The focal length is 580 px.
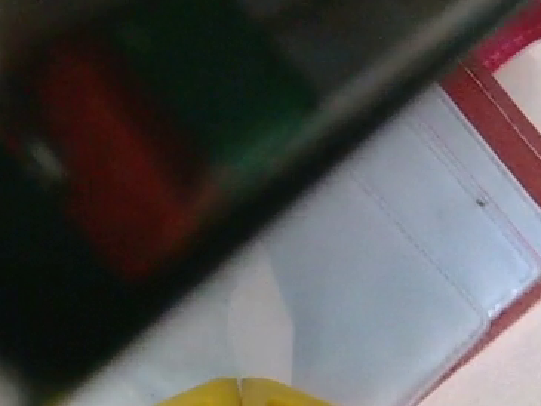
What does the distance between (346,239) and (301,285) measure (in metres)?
0.013

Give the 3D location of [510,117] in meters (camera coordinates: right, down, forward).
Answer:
(0.050, -0.018, 0.126)

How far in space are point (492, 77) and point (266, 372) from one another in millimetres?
78

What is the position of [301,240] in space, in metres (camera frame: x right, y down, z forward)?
(0.006, 0.008, 0.120)

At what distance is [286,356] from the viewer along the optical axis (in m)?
0.121

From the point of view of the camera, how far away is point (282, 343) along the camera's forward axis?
0.121 m

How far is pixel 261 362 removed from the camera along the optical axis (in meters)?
0.120

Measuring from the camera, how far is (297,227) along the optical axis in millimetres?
120

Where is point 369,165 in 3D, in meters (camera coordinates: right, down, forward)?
(0.020, -0.008, 0.121)

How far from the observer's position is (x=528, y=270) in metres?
0.126

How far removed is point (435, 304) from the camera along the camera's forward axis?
0.124 m

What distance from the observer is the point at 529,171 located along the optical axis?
12.6 centimetres

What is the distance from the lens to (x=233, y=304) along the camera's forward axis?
11.9cm

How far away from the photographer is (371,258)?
0.122m

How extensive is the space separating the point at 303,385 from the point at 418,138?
0.185 ft

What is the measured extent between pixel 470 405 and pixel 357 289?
0.122ft

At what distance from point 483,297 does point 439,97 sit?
0.141 ft
